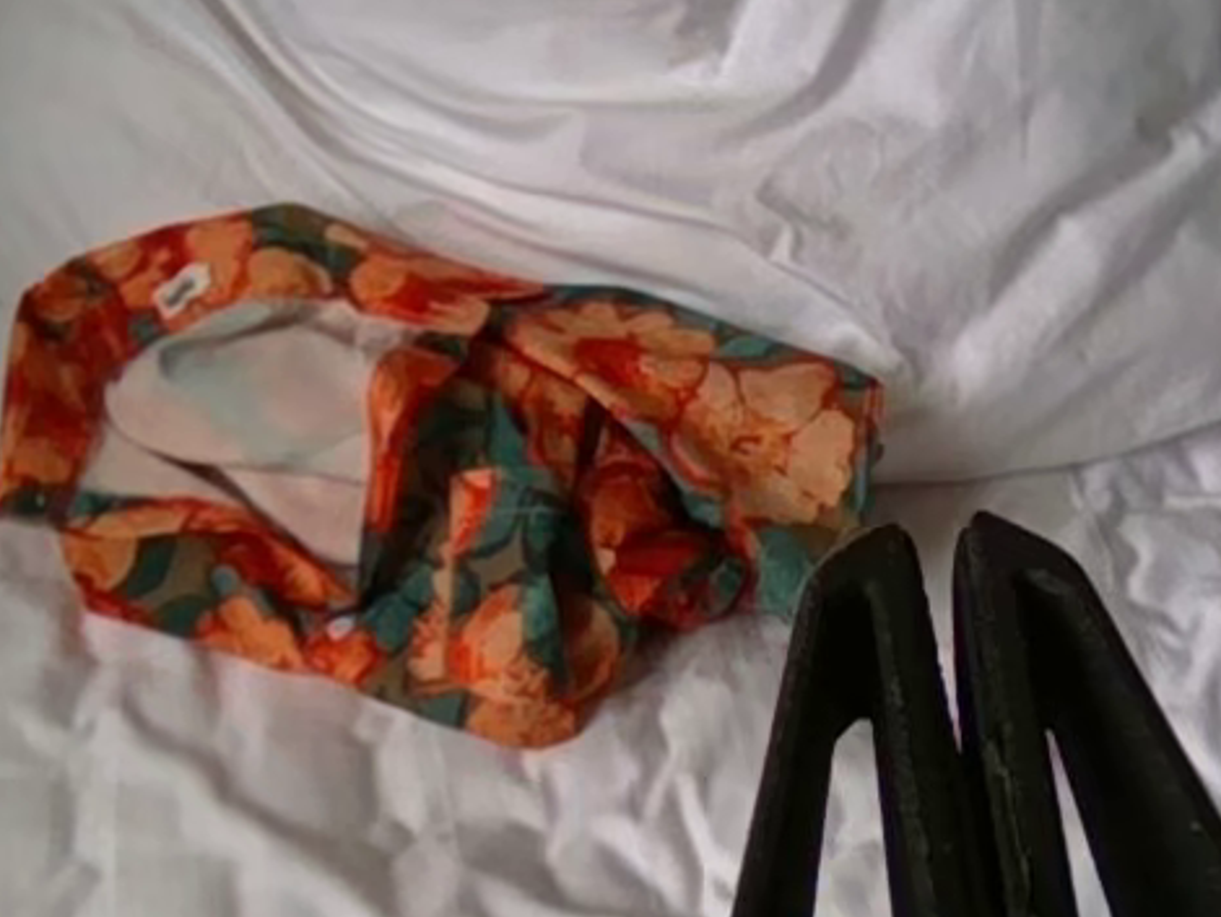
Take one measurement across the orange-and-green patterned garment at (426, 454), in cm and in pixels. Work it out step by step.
Real size ~ 20.8 cm
Opposite edges: (352, 686), (484, 273)
Apparent size = sqrt((484 - 352)**2 + (686 - 273)**2) = 434 px
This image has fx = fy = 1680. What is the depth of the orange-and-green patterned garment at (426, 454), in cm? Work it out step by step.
Depth = focal length * real size / apparent size = 1680 * 20.8 / 434 = 80.5 cm
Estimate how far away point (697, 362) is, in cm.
78.5
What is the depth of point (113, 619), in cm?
79.8
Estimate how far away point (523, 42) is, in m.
0.802
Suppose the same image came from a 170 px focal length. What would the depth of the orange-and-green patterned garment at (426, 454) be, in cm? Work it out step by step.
Depth = focal length * real size / apparent size = 170 * 20.8 / 434 = 8.1 cm
